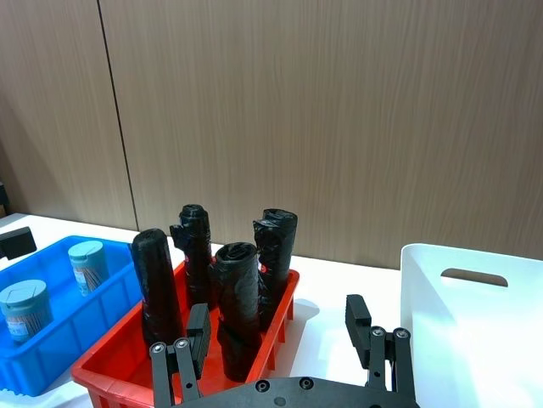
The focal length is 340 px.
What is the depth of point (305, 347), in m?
0.44
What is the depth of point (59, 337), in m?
0.39
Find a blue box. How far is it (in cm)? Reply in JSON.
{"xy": [30, 365], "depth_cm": 36.3}
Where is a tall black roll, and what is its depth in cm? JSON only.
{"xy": [234, 271], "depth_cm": 33.1}
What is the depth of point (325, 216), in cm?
61.5
